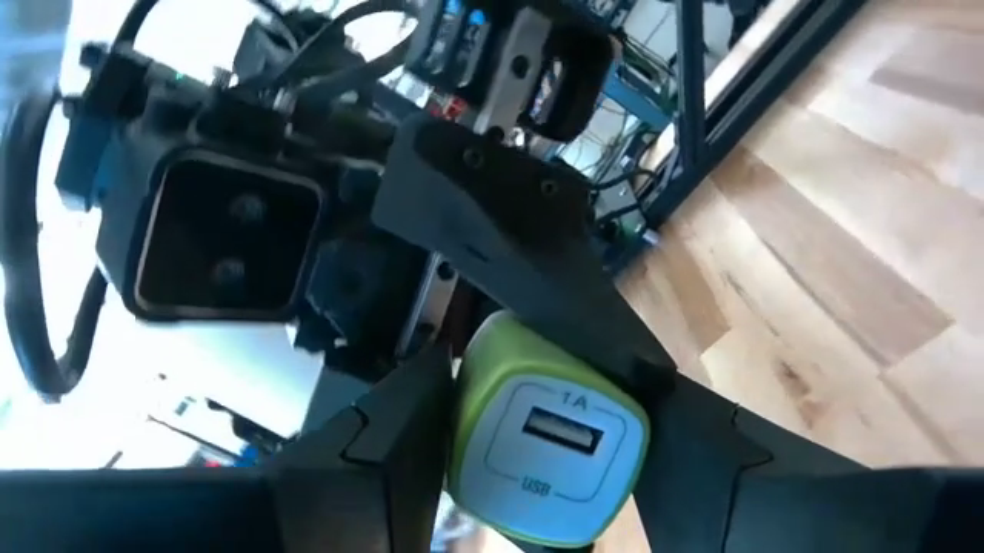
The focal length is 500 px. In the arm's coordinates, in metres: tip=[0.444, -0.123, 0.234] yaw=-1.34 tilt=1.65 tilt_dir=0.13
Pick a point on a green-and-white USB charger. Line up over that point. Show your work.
Green-and-white USB charger: pixel (548, 446)
Where the gripper would land: (541, 366)
Offset right in the picture ≈ 0.000 m
Offset up in the picture ≈ -0.034 m
Picture right, in the arm's axes = (cos(yaw), sin(yaw)) = (cos(-1.34), sin(-1.34)) = (0.229, -0.973)
Picture up, in the arm's axes = (-sin(yaw), cos(yaw)) = (0.973, 0.229)
Move = offset right · picture right + offset up · picture up = 0.000 · (0.229, -0.973) + (-0.034) · (0.973, 0.229) = (-0.033, -0.008) m
Target = tip + move = (0.444, -0.123) + (-0.033, -0.008) = (0.411, -0.131) m
Length of the move = √((-0.033)² + (-0.008)²) = 0.034 m
Lined up before the move (within 0.02 m)? 0.034 ≥ 0.02, so no
